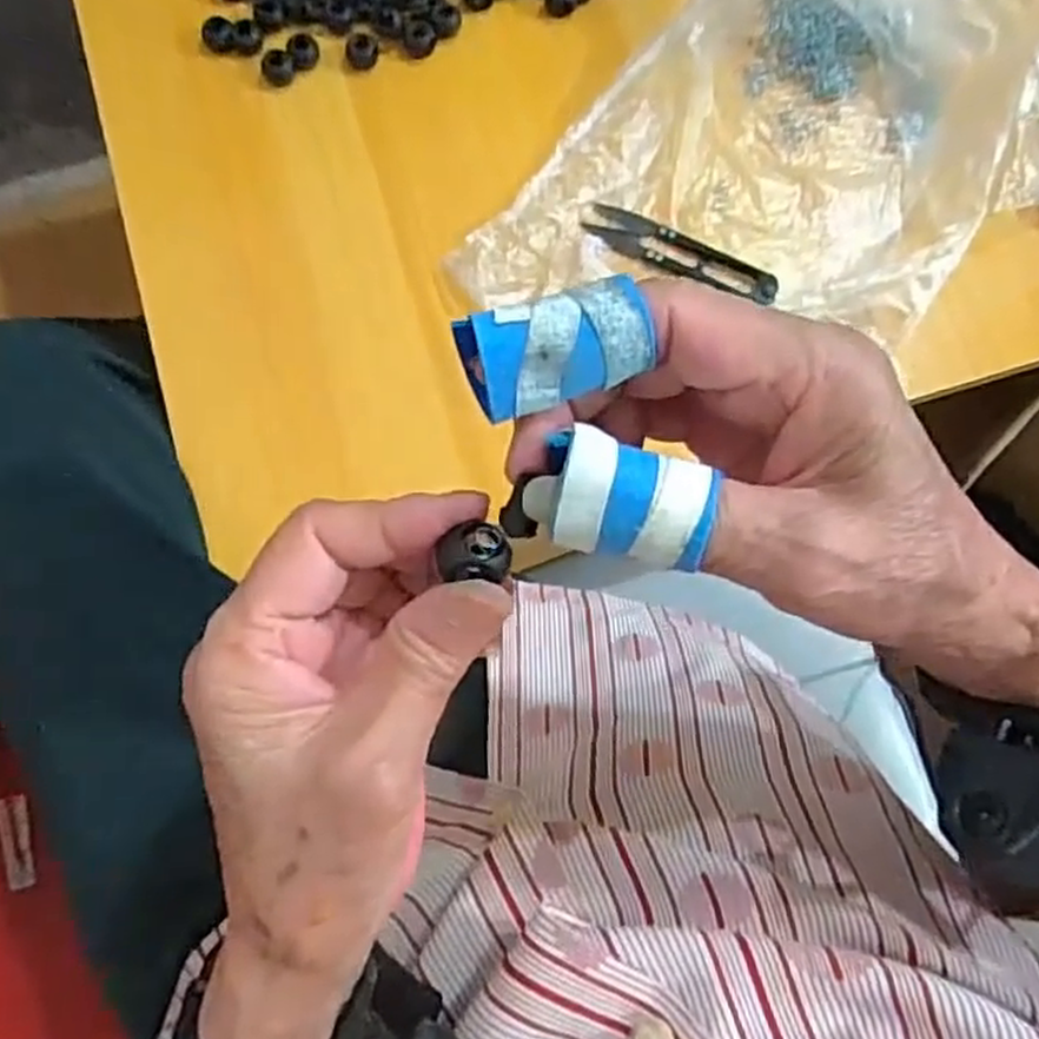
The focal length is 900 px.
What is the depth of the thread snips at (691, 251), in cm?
45.8
